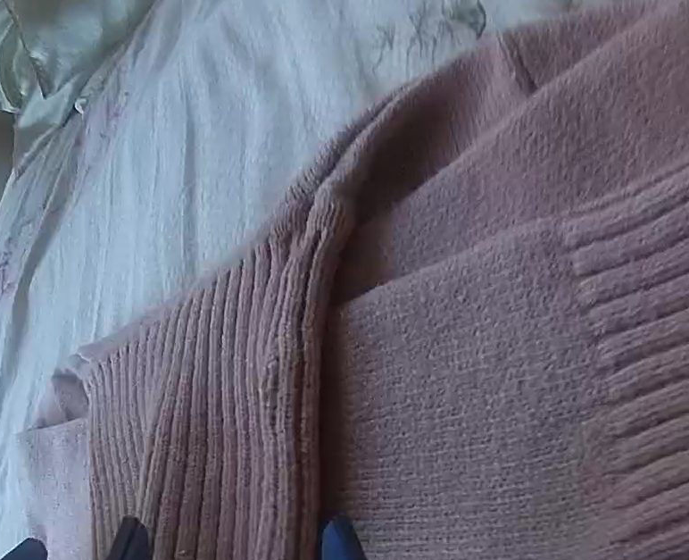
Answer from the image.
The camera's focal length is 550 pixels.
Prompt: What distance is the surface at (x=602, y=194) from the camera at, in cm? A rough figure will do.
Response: Estimated at 14 centimeters.

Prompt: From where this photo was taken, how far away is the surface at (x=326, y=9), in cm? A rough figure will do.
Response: Estimated at 28 centimeters.

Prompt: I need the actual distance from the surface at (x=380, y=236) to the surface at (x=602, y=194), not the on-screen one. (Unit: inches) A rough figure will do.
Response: Best guess: 3 inches.

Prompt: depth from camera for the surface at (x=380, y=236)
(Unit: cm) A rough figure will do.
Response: It's about 19 centimeters away.

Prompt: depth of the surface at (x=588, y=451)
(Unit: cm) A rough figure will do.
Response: 12 centimeters.

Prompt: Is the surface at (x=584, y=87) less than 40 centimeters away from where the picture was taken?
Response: yes

